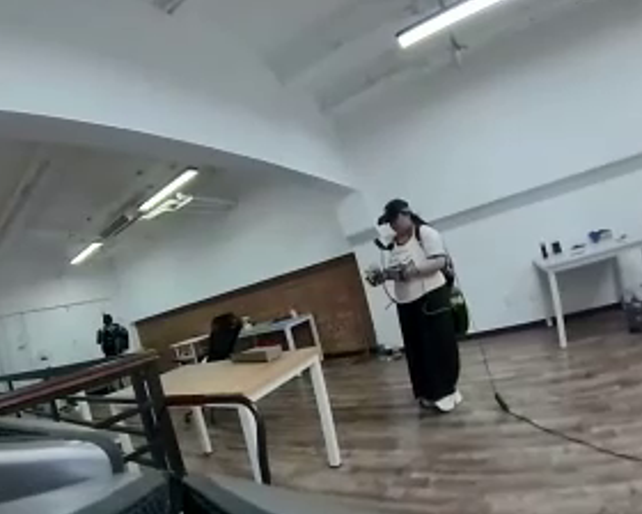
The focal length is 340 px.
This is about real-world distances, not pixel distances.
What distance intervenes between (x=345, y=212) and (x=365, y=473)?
11.394ft

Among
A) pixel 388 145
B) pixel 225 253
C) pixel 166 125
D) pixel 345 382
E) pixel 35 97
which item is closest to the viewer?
pixel 35 97

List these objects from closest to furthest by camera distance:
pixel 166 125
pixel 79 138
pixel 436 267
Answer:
pixel 79 138, pixel 166 125, pixel 436 267

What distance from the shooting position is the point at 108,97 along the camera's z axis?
1.531 m

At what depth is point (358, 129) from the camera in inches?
190.60

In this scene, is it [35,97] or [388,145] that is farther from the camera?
[388,145]

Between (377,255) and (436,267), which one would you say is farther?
(377,255)

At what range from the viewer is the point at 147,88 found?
72.15 inches

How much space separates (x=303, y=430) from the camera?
273.8 cm

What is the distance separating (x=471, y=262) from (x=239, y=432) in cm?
333.2

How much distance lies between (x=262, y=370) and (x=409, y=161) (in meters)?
3.652

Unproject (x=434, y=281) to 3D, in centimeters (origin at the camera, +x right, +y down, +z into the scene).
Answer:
(85.4, 16.7, 276.4)

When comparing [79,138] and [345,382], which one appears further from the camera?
[345,382]

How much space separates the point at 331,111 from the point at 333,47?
118.4 centimetres

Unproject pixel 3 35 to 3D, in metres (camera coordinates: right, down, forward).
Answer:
(-1.327, -1.146, 1.040)

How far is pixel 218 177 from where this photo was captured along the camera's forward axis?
531.9 centimetres

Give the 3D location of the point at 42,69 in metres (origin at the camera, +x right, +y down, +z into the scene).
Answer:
(-1.204, -0.971, 1.200)

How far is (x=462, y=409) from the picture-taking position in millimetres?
2549

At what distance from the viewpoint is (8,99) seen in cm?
100.8

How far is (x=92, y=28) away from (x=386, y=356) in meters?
4.666

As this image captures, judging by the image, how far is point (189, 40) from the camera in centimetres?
241.4

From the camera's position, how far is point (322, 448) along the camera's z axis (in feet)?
7.644

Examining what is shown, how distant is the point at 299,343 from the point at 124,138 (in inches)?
172.05
